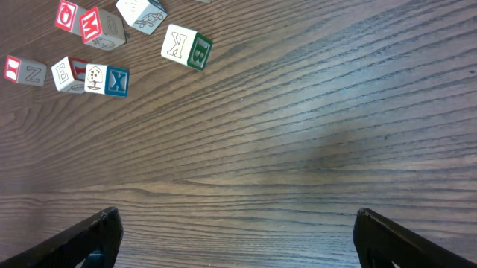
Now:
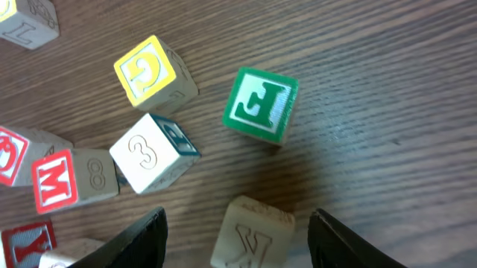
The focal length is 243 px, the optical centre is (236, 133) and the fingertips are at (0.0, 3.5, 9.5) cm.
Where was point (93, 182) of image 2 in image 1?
[110, 28]
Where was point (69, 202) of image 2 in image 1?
[98, 34]
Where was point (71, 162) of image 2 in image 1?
[97, 14]
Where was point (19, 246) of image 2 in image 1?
[77, 66]
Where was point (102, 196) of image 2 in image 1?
[116, 38]
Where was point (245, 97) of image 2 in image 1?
out of view
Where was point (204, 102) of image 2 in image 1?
out of view
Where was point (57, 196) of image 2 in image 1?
[92, 33]
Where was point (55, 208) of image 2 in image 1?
[91, 40]
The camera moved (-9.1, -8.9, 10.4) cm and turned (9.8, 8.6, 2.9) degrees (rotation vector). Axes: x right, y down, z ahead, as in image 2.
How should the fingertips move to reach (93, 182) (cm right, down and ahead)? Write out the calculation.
In image 1: (110, 28)
Lens distortion: small
Without the rotation = (110, 28) rotated by (-9.8, -8.6, -2.9) degrees = (64, 75)
Disparity in y = 75 − 182 = -107 px
Pixels from centre = 75 − 133 = -58 px
Depth = (focal length × move down − pixels from centre × move ahead) / disparity = (243 × (-8.9) − (-58) × 10.4) / (-107) = (-2162.7 − (-603.2)) / (-107) = -1559.5 / (-107) = 14.6 cm
Right of the camera = (x − centre x) × depth / focal length = (93 − 236) × 14.6 / 243 = -8.6 cm
Down from the camera = (y − centre y) × depth / focal length = (182 − 133) × 14.6 / 243 = 2.9 cm
Offset = (right, down, depth) − fingertips = (-8.6, 2.9, 14.6) − (0.0, 3.5, 9.5) = (-8.6, -0.6, 5.1) cm
Between the fingers? no
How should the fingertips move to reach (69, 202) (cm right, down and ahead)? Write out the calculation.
In image 1: (98, 34)
Lens distortion: small
Without the rotation = (98, 34) rotated by (-9.8, -8.6, -2.9) degrees = (50, 80)
Disparity in y = 80 − 202 = -122 px
Pixels from centre = 80 − 133 = -53 px
Depth = (focal length × move down − pixels from centre × move ahead) / disparity = (243 × (-8.9) − (-53) × 10.4) / (-122) = (-2162.7 − (-551.2)) / (-122) = -1611.5 / (-122) = 13.2 cm
Right of the camera ≈ -9.2 cm
Down from the camera ≈ 3.9 cm
Offset = (right, down, depth) − fingertips = (-9.2, 3.9, 13.2) − (0.0, 3.5, 9.5) = (-9.2, 0.4, 3.7) cm
Between the fingers? no
